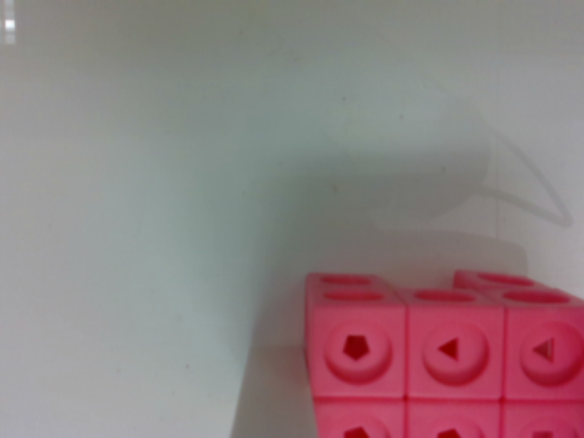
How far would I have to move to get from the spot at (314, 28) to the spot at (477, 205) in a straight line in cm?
about 6.2 centimetres

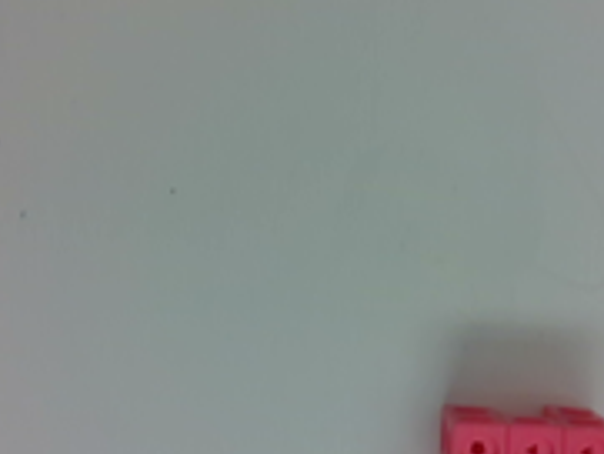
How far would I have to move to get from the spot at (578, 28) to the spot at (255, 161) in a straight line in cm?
about 13.4 centimetres

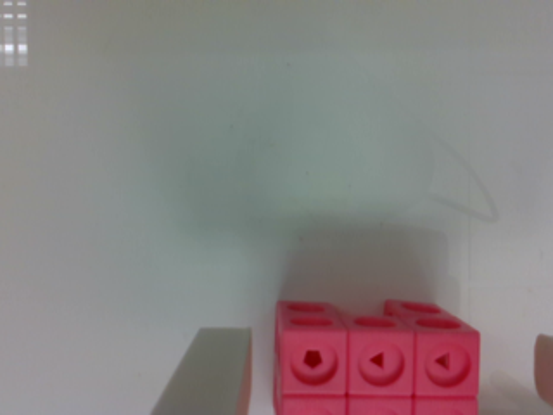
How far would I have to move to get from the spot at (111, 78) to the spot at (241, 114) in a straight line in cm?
about 4.6 centimetres

